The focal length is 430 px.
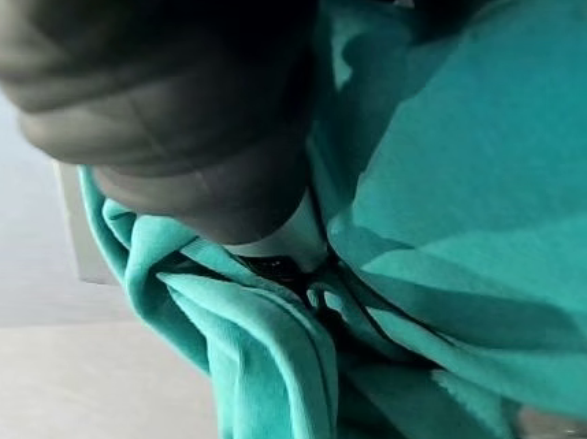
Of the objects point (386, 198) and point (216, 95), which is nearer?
point (216, 95)

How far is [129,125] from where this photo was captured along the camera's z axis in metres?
0.065

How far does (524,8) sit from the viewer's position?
8.5cm

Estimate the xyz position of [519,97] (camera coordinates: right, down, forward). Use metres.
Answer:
(0.044, -0.024, 0.084)

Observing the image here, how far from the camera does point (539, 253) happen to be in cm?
8.6

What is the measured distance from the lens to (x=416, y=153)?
0.085m

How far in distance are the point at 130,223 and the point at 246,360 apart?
1.73 inches

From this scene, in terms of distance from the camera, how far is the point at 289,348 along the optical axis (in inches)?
3.33

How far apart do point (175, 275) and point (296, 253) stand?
0.031m

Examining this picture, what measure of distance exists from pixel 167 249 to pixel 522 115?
0.080m

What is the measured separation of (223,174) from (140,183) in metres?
0.015

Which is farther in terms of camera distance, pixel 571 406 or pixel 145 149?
pixel 571 406

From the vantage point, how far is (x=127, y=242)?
0.108 meters

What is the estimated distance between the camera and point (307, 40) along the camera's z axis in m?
0.074

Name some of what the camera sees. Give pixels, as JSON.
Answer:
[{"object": "cloth", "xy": [545, 242]}]

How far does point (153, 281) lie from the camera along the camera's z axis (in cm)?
10.8

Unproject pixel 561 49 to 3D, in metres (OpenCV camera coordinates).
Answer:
(0.051, -0.032, 0.083)

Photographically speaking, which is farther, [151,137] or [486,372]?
[486,372]
